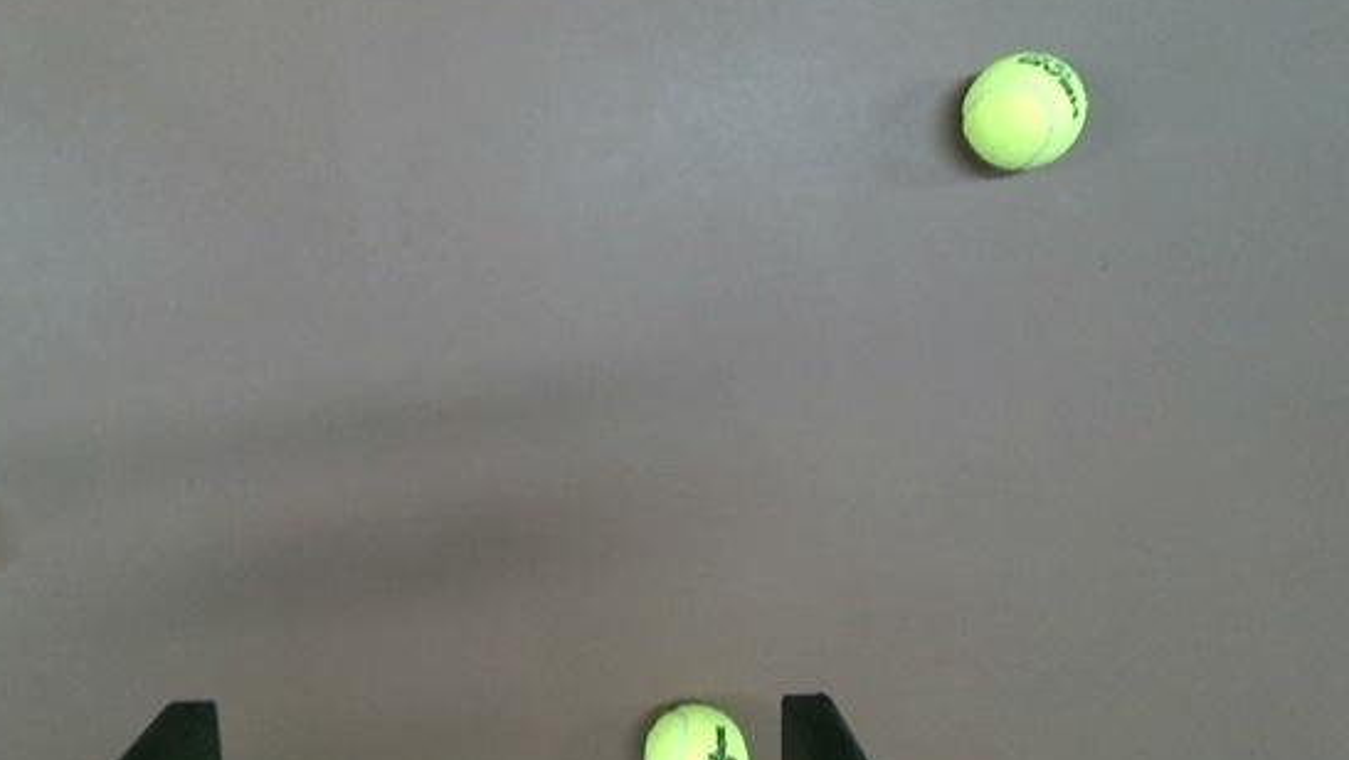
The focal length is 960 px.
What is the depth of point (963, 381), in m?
0.621
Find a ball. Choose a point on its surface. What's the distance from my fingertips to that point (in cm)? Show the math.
Where the fingertips would meet: pixel (502, 711), depth ~ 16.4 cm
Ball: pixel (1022, 112), depth ~ 54.4 cm
Ahead = object depth - fingertip depth = 54.4 - 16.4 = 38.0 cm
Right of the fingertips ~ 27.3 cm
Down from the fingertips ~ -20.4 cm
Straight-line distance = sqrt(ahead**2 + right**2 + down**2) = sqrt(38.0**2 + 27.3**2 + (-20.4)**2) = 51.0 cm
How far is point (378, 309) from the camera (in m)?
0.625
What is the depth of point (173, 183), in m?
0.616
